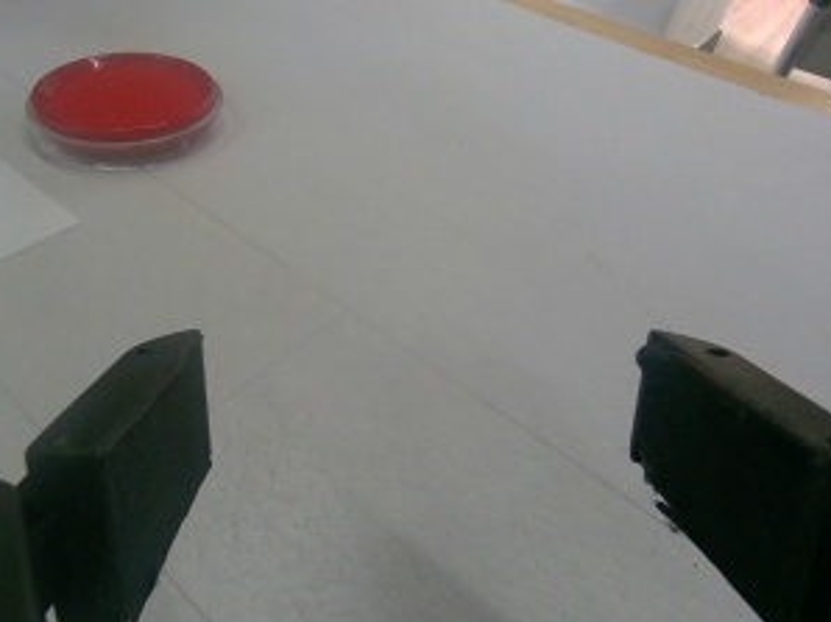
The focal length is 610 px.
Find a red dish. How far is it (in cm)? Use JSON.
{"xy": [124, 107], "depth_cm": 25.3}
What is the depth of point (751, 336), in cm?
20.3
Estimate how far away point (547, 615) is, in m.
0.136
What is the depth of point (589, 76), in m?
0.334
